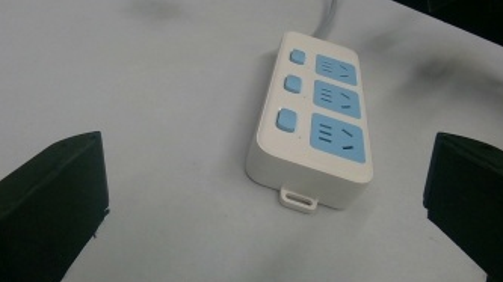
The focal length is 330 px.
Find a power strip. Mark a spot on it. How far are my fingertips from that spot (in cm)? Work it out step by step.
Where the fingertips would meet: at (263, 142), depth: about 11.4 cm
Power strip: at (310, 153), depth: about 18.7 cm
Ahead = object depth - fingertip depth = 18.7 - 11.4 = 7.3 cm
Right of the fingertips: about 3.3 cm
Down from the fingertips: about 1.1 cm
Straight-line distance = sqrt(ahead^2 + right^2 + down^2) = sqrt(7.3^2 + 3.3^2 + 1.1^2) = 8.1 cm
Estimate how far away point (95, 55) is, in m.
0.263
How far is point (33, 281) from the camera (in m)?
0.063
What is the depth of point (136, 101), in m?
0.233
